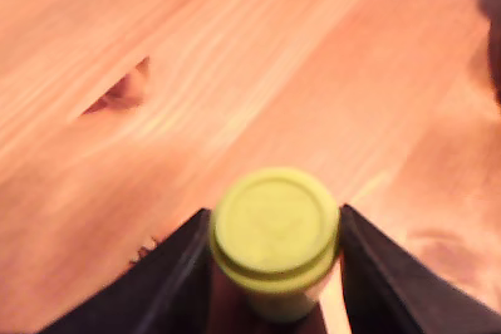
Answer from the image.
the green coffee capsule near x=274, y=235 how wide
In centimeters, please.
Approx. 2.9 centimeters.
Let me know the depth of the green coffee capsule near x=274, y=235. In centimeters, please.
Approx. 12.2 centimeters.
